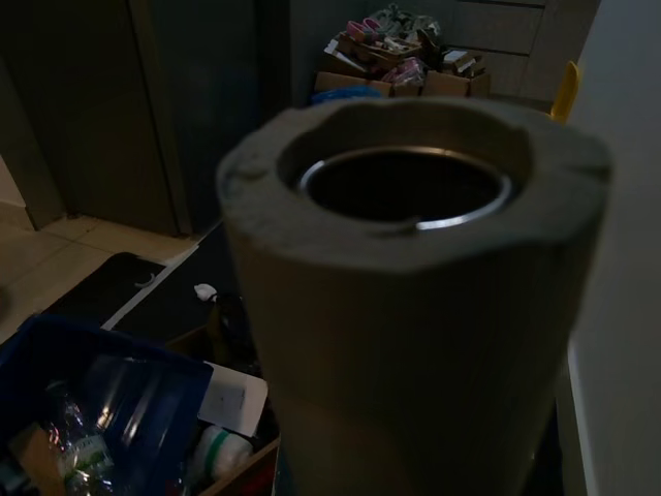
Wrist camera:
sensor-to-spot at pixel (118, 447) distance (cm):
59
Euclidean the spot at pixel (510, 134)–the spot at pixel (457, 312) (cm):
5
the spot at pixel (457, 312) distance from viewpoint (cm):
6
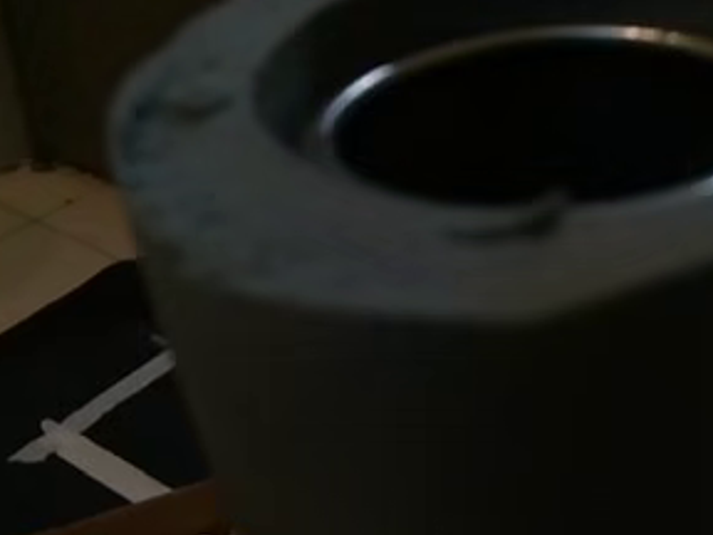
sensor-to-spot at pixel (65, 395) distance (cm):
109
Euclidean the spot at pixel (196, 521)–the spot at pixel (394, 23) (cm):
72
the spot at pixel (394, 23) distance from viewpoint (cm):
9
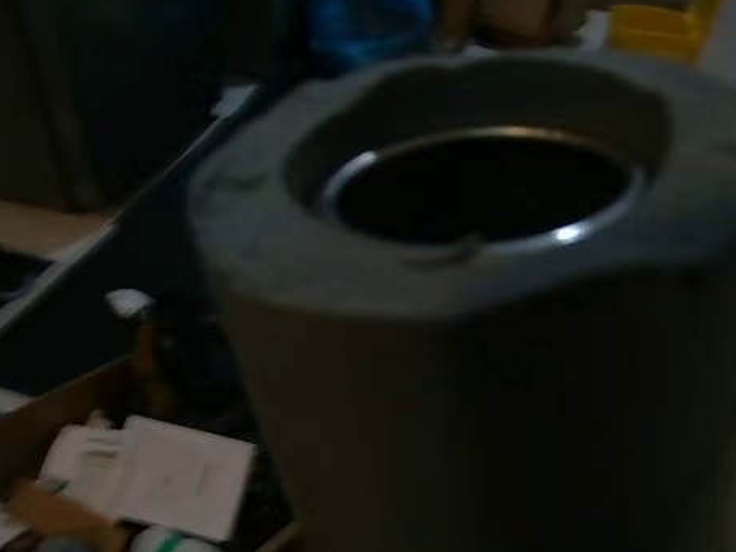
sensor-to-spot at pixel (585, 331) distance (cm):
6
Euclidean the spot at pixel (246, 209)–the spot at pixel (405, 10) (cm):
150
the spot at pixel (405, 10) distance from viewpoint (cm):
146
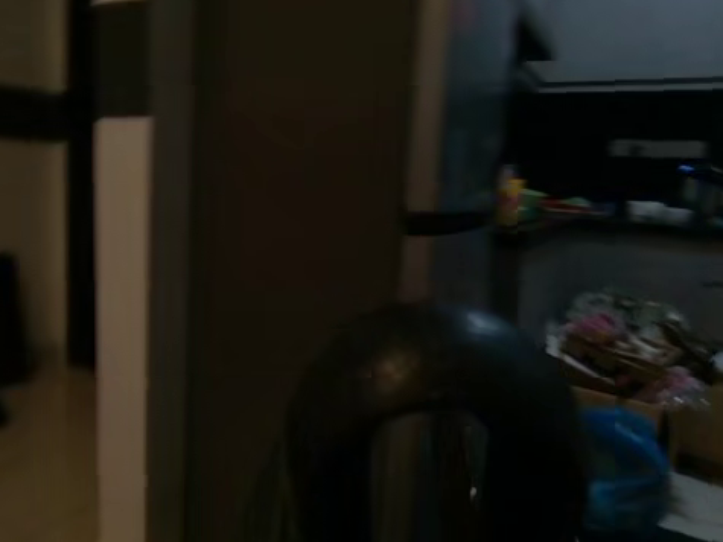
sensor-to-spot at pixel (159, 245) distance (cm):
114
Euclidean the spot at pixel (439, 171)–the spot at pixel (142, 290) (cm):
58
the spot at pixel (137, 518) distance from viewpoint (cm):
121
